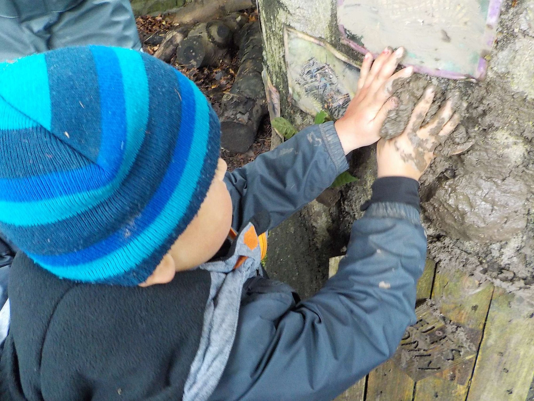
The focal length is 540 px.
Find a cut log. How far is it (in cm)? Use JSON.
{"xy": [244, 94], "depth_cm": 177.2}
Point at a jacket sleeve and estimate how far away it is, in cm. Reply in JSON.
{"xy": [286, 176], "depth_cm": 78.1}
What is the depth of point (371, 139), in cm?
70.2
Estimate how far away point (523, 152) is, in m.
0.62
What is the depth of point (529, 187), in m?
0.63
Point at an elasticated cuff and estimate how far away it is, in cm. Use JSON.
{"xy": [395, 192], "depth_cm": 67.2}
